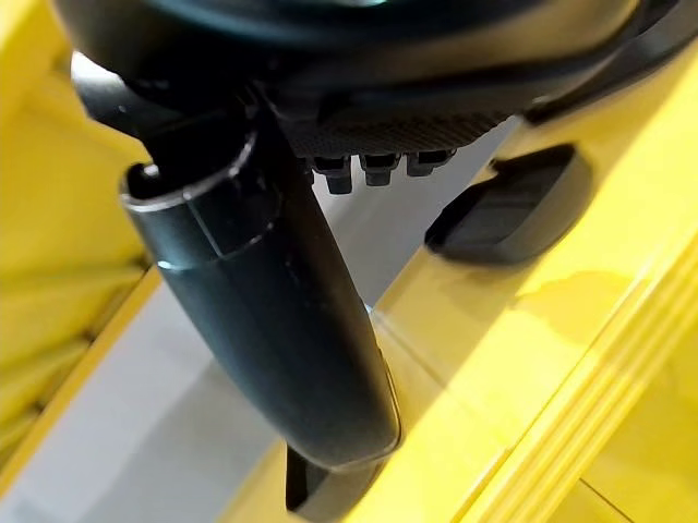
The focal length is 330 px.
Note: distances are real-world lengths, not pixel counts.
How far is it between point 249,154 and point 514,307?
0.990 feet

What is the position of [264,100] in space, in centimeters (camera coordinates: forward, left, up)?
(5.4, 1.4, 2.8)

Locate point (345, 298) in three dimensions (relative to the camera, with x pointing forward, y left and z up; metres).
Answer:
(0.070, 0.001, -0.005)

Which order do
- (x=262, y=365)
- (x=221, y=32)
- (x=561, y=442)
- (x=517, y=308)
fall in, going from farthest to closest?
(x=517, y=308) > (x=561, y=442) > (x=262, y=365) > (x=221, y=32)

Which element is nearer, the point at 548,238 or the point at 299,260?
the point at 299,260

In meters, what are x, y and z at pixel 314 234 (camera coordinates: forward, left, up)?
(0.063, 0.006, 0.007)

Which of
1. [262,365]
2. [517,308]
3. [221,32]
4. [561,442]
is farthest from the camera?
[517,308]

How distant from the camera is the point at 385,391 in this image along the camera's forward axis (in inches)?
3.34

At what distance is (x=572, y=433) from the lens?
20.3 centimetres

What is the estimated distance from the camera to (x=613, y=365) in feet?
0.670

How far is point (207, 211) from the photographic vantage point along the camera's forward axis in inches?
2.03

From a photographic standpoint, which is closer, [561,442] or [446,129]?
[446,129]

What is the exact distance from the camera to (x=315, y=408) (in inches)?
2.79

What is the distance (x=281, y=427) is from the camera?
0.073 metres

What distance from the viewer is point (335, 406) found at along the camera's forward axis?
7.3 cm

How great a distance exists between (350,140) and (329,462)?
77 mm

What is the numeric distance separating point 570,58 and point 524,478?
0.767 ft

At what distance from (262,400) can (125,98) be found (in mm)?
59

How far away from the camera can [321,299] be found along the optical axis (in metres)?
0.064

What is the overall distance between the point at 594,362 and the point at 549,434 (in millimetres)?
53

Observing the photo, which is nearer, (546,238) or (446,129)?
(446,129)

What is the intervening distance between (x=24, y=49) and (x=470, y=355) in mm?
362

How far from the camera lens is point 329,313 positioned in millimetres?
66
